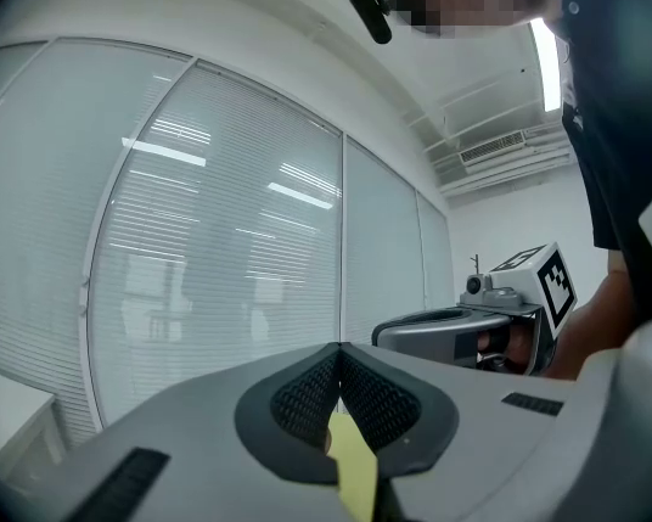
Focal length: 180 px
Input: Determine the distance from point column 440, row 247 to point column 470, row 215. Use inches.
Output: 37.3 in
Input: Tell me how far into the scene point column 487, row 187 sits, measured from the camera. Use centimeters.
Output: 216.4 cm
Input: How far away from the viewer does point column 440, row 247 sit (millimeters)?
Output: 2111 mm
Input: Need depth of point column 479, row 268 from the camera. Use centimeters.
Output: 213.2 cm
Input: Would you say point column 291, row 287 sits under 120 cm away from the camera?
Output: Yes
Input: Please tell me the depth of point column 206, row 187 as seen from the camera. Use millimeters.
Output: 648 mm
